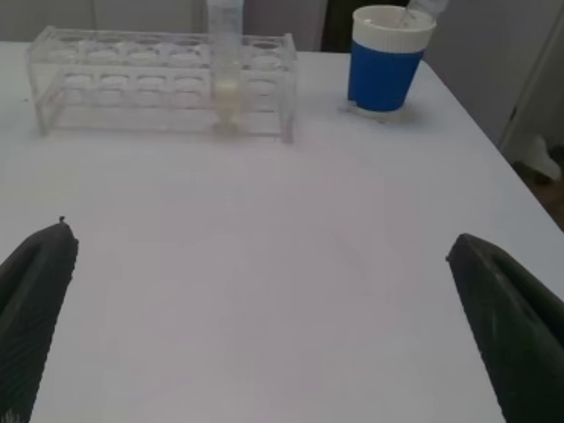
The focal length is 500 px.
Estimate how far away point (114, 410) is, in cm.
24.9
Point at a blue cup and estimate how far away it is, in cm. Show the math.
Location: (388, 41)
Edges: (352, 58), (418, 63)
Size in the image = sqrt((418 - 352)^2 + (63 - 58)^2) = 66 px
Physical size ≈ 6.3 cm
Depth = focal length * physical size / size in the image = 500 * 6.3 / 66 = 47.7 cm
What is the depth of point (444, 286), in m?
0.32
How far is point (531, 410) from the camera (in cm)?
8.8
